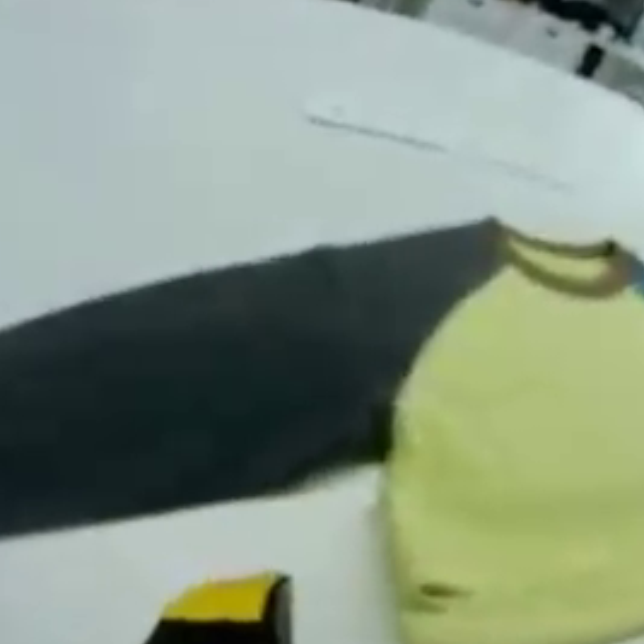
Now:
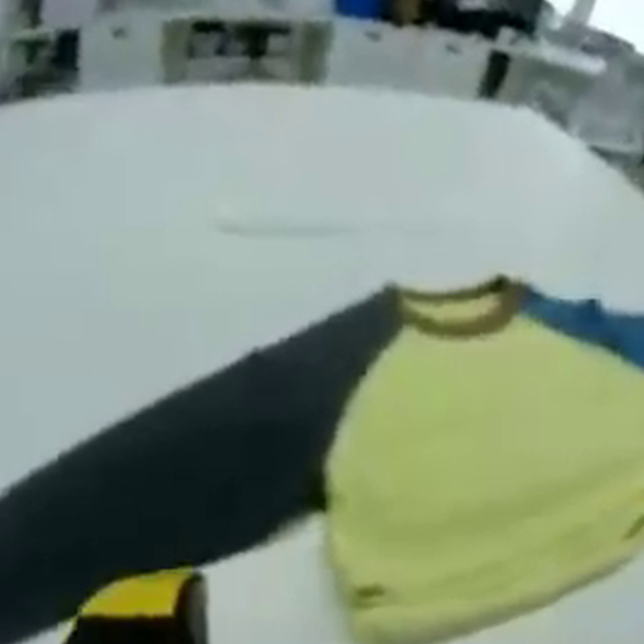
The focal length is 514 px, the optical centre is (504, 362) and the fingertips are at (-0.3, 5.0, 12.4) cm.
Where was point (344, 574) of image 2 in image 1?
[404, 556]
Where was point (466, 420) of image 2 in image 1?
[571, 390]
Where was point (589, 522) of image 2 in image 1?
out of view
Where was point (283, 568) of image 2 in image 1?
[323, 528]
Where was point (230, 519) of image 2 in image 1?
[260, 446]
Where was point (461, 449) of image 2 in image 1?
[564, 423]
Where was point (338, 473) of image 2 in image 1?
[412, 420]
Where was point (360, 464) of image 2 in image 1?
[441, 414]
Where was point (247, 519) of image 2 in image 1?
[282, 451]
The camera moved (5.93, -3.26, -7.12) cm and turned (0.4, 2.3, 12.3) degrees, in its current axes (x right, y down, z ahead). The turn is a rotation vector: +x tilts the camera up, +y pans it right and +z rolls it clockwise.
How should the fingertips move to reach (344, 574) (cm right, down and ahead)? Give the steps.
In image 1: (404, 556)
Lens distortion: too large to triangulate
Depth ~ 26.3 cm
Right of the camera ~ -9.1 cm
Down from the camera ~ 12.0 cm
From the fingertips = (right, down, depth) - fingertips = (-9.1, 12.0, 26.3) - (-0.3, 5.0, 12.4) = (-8.8, 7.0, 13.9) cm
If I closed now, would that point be between the fingertips? no
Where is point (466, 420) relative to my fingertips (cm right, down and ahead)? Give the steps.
In image 1: (571, 390)
Lens distortion: small
Without the rotation = (571, 390) rotated by (-0.4, -2.3, -12.3) degrees = (555, 381)
Disparity in x = 555 - 466 = 89 px
Pixels from centre = 555 - 504 = 51 px
Depth = (focal length * move right - pixels from centre * move ahead) / disparity = (514 * 5.93 - 51 * (-7.12)) / 89 = (3048.02 - (-363.12)) / 89 = 3411.14 / 89 = 38.3 cm
Right of the camera = (x - centre x) * depth / focal length = (466 - 504) * 38.3 / 514 = -2.8 cm
Down from the camera = (y - centre y) * depth / focal length = (420 - 362) * 38.3 / 514 = 4.3 cm
From the fingertips = (right, down, depth) - fingertips = (-2.8, 4.3, 38.3) - (-0.3, 5.0, 12.4) = (-2.5, -0.7, 25.9) cm
If I closed now, would that point be between the fingertips? no
